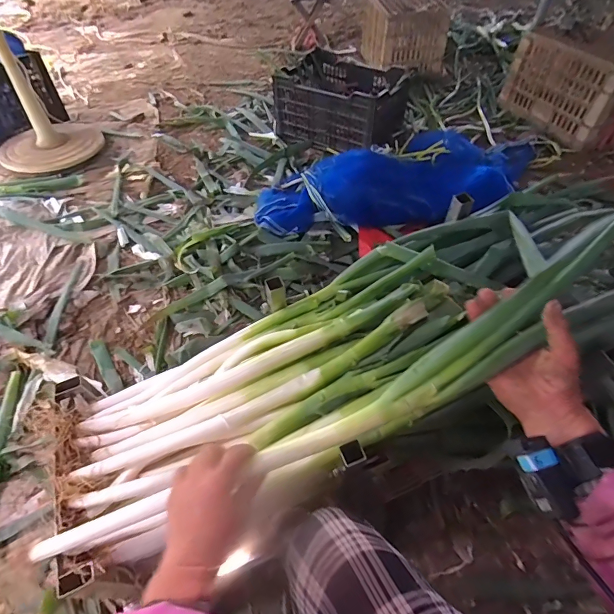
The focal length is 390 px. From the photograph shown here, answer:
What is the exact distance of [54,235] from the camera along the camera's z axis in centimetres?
128.5

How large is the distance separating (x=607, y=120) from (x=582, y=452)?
1.876 metres

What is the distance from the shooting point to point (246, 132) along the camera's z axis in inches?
66.22

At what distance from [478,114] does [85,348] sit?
183.9cm

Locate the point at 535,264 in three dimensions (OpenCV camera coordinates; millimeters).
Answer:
(306, -57, 525)

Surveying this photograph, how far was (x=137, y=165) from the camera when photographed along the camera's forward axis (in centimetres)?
153.4

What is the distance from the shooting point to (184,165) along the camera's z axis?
60.66 inches

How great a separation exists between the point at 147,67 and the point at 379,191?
179.5 cm

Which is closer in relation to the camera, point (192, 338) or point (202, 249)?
point (192, 338)

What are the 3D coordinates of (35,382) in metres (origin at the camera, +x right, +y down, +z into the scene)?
(-0.662, 0.184, 0.958)

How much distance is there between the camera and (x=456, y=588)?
0.730 m

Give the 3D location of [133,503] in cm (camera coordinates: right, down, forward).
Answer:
(-23.7, 26.9, 53.6)

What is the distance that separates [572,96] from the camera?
161.2 cm

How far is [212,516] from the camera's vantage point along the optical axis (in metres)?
0.390

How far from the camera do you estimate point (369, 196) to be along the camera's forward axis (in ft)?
4.334

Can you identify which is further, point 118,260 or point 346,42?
point 346,42

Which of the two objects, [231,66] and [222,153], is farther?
[231,66]

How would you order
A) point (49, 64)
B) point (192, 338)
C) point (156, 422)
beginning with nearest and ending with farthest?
point (156, 422), point (192, 338), point (49, 64)

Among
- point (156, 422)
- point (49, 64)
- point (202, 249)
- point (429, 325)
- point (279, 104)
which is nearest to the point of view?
point (429, 325)

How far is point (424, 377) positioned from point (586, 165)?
65.17 inches

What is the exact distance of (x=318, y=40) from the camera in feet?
7.706

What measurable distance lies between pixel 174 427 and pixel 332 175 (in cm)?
97.6

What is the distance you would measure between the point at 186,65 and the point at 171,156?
108.3cm
